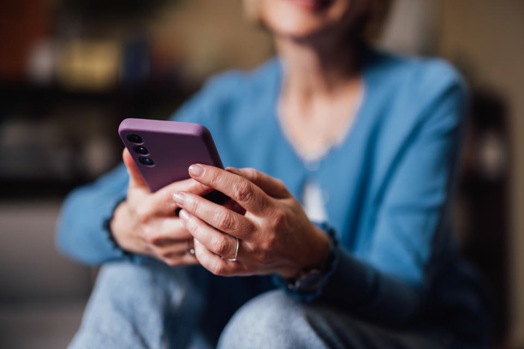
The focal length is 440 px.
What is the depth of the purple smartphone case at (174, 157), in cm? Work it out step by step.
Edges: (119, 126), (222, 168)
Real span ~ 11.0 cm
Apparent span = sqrt((222 - 119)**2 + (168 - 126)**2) = 111 px
Depth = focal length * real span / apparent span = 440 * 11.0 / 111 = 43.6 cm
